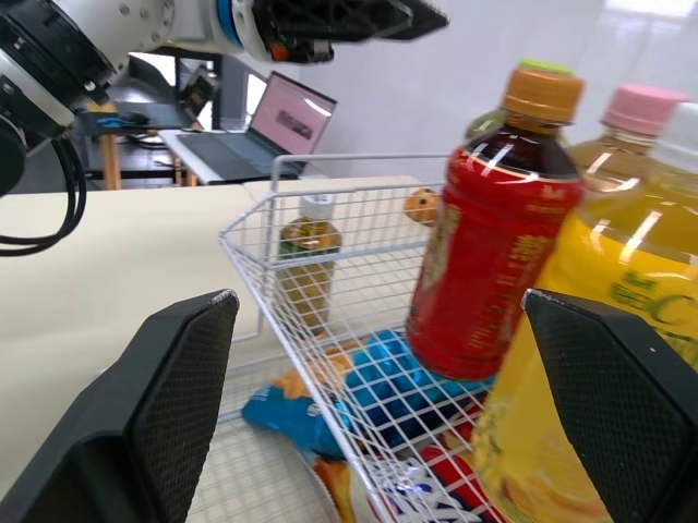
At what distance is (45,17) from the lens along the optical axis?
234mm

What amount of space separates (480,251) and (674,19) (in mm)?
678

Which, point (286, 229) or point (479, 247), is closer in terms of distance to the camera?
point (479, 247)

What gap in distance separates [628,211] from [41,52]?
301 millimetres

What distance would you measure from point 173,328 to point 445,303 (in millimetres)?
170

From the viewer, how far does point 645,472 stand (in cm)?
6.4

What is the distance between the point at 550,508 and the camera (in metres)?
0.166

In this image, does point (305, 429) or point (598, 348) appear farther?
point (305, 429)

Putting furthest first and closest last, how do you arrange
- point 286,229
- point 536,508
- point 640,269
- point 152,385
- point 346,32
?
point 286,229 → point 346,32 → point 536,508 → point 640,269 → point 152,385

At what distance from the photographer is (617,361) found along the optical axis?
0.228 ft

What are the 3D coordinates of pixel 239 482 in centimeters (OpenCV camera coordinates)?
(-8.2, 16.2, 31.3)

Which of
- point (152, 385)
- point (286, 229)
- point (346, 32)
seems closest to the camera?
point (152, 385)

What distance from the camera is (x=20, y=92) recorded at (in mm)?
240

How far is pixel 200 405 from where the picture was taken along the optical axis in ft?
0.252

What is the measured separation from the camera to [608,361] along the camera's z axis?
0.237 ft

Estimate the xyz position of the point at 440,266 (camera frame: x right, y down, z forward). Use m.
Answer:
(0.046, 0.002, 0.220)

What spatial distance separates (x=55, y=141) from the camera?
28.2 cm

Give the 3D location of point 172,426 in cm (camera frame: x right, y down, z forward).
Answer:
(-2.8, 2.6, 6.6)

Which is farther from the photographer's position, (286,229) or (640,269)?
(286,229)

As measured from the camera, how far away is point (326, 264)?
396 millimetres

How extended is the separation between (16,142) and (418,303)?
252 mm

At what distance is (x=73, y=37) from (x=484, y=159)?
0.790 ft
